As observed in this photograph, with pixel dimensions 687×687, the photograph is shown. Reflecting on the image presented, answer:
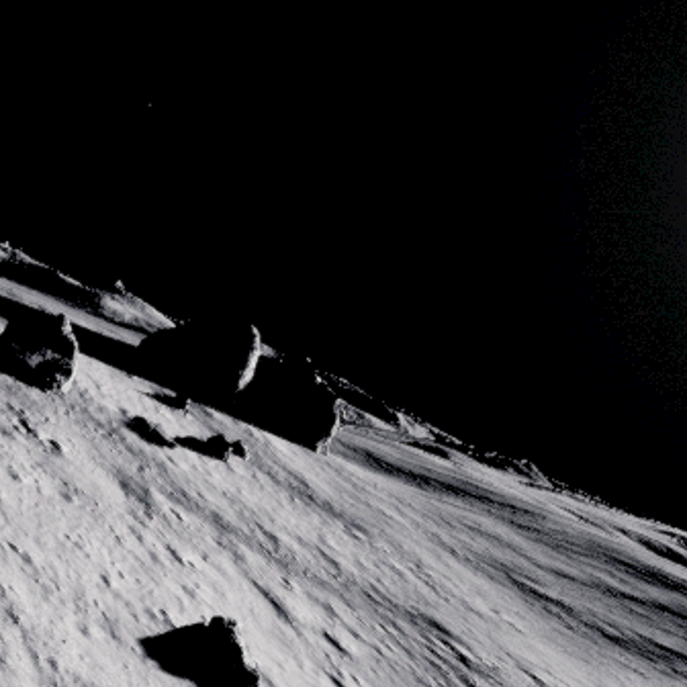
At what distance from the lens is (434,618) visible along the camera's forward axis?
2779 centimetres

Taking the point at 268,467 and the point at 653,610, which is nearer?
the point at 268,467

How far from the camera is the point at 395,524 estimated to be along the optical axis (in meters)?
45.6

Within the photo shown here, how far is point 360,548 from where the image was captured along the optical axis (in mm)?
33855

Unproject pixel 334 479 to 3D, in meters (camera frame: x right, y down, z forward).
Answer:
(-0.80, 10.82, 50.23)

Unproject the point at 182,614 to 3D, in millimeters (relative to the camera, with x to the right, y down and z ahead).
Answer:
(-3764, 6413, 14262)

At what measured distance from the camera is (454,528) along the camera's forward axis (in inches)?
2220

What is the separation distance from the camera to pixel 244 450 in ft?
126

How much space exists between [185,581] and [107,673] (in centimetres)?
589

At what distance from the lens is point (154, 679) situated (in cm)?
1098

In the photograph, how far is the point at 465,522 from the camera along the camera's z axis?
63167mm

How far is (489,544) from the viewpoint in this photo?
55983 mm

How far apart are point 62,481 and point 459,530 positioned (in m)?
44.4

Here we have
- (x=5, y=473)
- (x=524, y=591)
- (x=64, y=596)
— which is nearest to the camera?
(x=64, y=596)

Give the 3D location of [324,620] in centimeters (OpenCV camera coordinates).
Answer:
(-60, 888, 1978)

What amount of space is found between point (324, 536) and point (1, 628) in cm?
2303

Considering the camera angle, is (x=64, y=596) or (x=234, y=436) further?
(x=234, y=436)

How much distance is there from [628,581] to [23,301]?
5970cm

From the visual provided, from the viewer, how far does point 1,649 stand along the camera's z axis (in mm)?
9184

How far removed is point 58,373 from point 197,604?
24.3 ft

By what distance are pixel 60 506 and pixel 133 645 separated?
557cm

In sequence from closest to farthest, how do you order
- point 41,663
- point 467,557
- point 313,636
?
1. point 41,663
2. point 313,636
3. point 467,557

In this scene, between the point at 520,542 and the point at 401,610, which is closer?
the point at 401,610
